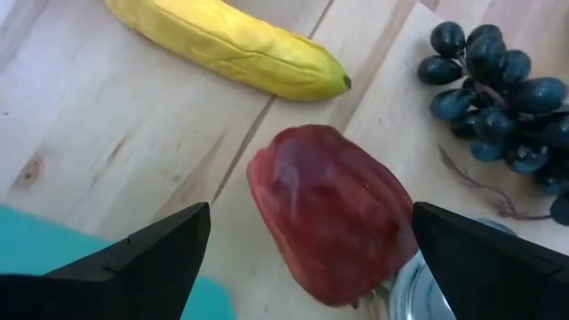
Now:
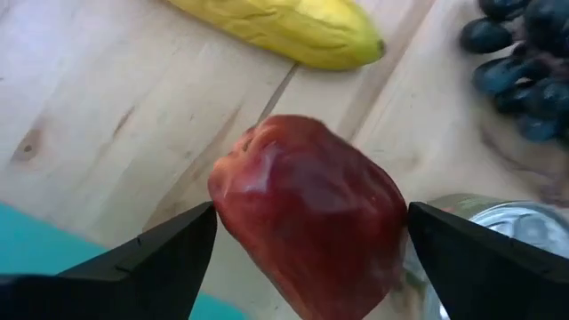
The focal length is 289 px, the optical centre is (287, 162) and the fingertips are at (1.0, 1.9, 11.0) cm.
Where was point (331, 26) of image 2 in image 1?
[301, 66]
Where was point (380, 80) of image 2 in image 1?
[351, 107]
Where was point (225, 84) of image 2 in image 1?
[210, 114]
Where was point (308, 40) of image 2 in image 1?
[281, 78]
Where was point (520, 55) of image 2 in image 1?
[468, 87]
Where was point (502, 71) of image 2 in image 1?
[455, 100]
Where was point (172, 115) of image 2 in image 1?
[161, 142]
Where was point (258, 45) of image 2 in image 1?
[239, 81]
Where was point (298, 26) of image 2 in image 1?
[271, 67]
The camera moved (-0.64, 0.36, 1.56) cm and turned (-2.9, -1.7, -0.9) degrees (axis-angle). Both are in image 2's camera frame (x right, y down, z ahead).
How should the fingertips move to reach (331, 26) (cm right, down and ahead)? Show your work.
Same point in image 1: (301, 66)
Lens distortion: small
With the camera's turn undone = (301, 66) rotated by (2.9, 1.7, 0.9) degrees = (312, 50)
Shift in y = 50 - 26 = 24 px
Pixels from centre = 50 - 162 = -112 px
Depth = (focal length × move down - pixels from centre × move ahead) / shift = (289 × 0.36 - (-112) × 1.56) / 24 = (104.04 - (-174.72)) / 24 = 278.76 / 24 = 11.6 cm
Right of the camera = (x - centre x) × depth / focal length = (331 - 287) × 11.6 / 289 = 1.8 cm
Down from the camera = (y - centre y) × depth / focal length = (26 - 162) × 11.6 / 289 = -5.5 cm
From the fingertips = (right, down, depth) - fingertips = (1.8, -5.5, 11.6) - (1.0, 1.9, 11.0) = (0.8, -7.4, 0.6) cm
Would the fingertips close on that exact spot? no
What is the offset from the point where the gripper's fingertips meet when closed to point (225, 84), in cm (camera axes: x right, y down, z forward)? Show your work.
Same point in image 1: (210, 114)
Lens distortion: small
With the camera's turn undone = (210, 114) rotated by (2.9, 1.7, 0.9) degrees = (219, 98)
Shift in y = 98 - 84 = 14 px
Pixels from centre = 98 - 162 = -64 px
Depth = (focal length × move down - pixels from centre × move ahead) / shift = (289 × 0.36 - (-64) × 1.56) / 14 = (104.04 - (-99.84)) / 14 = 203.88 / 14 = 14.6 cm
Right of the camera = (x - centre x) × depth / focal length = (225 - 287) × 14.6 / 289 = -3.1 cm
Down from the camera = (y - centre y) × depth / focal length = (84 - 162) × 14.6 / 289 = -3.9 cm
From the fingertips = (right, down, depth) - fingertips = (-3.1, -3.9, 14.6) - (1.0, 1.9, 11.0) = (-4.1, -5.8, 3.6) cm
Would the fingertips close on that exact spot? no
